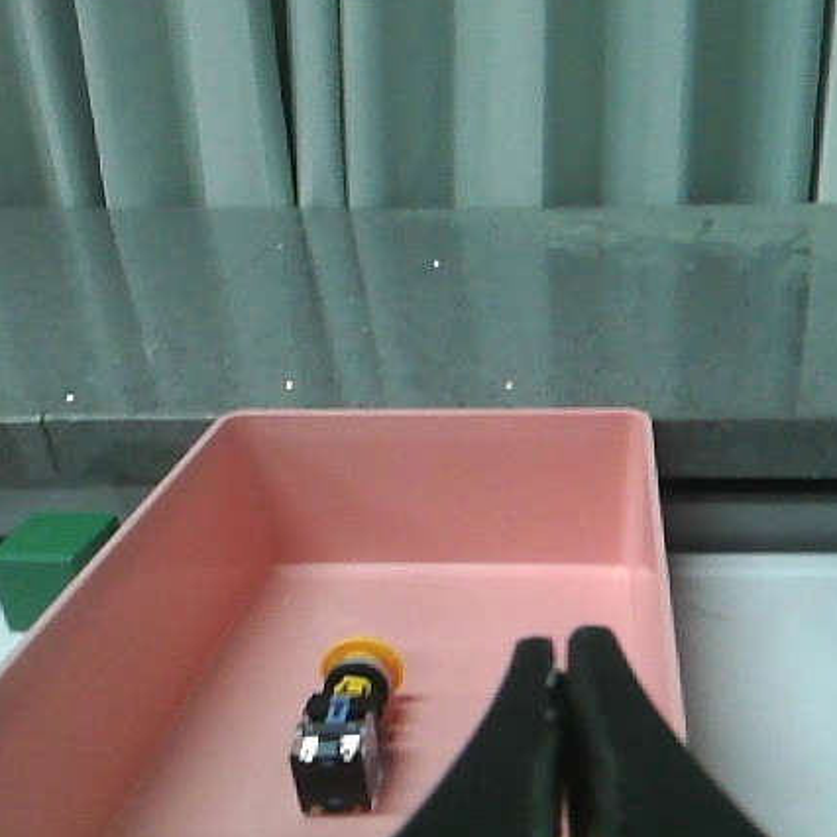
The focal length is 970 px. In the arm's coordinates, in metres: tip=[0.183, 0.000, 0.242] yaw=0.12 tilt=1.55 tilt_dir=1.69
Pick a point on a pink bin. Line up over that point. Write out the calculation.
Pink bin: pixel (116, 798)
Spot straight below the gripper: below the image
Gap right in the image ≈ -0.190 m
Gap up in the image ≈ 0.223 m
Image right, in the arm's axes = (cos(yaw), sin(yaw)) = (cos(0.12), sin(0.12)) = (0.993, 0.120)
Image up, in the arm's axes = (-sin(yaw), cos(yaw)) = (-0.120, 0.993)
Move = gap right * image right + gap up * image up = -0.190 * (0.993, 0.120) + 0.223 * (-0.120, 0.993) = (-0.215, 0.199) m
New position = tip + move = (0.183, 0.000) + (-0.215, 0.199) = (-0.032, 0.199) m
Distance to move = sqrt((-0.215)^2 + 0.199^2) = 0.293 m
Lined up before moving (within 0.02 m)? 0.293 >= 0.02, so no
